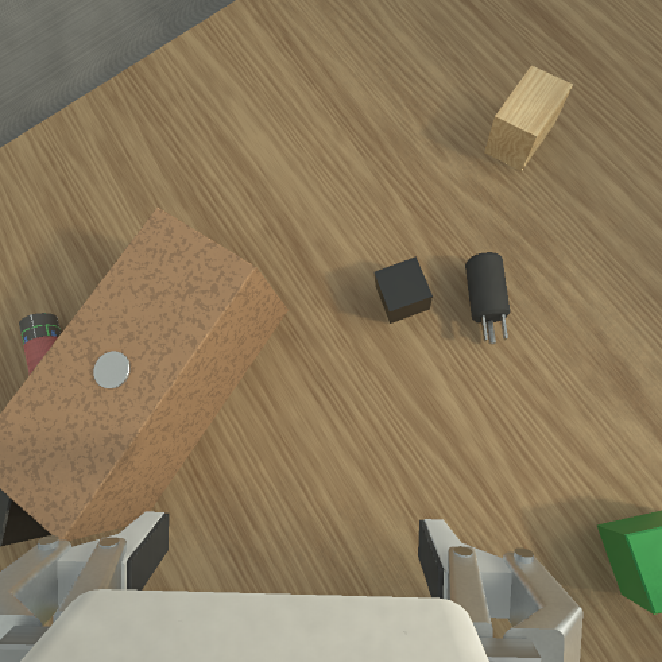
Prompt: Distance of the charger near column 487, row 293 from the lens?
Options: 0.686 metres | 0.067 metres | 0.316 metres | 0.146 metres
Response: 0.316 metres

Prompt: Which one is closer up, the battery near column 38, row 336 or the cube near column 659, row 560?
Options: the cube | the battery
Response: the cube

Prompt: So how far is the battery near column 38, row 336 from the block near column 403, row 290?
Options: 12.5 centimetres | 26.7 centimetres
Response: 26.7 centimetres

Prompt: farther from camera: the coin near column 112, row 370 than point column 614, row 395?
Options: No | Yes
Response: No

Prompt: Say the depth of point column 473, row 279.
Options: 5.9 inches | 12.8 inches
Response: 12.8 inches

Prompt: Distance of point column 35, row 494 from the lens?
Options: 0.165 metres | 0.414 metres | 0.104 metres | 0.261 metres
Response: 0.261 metres

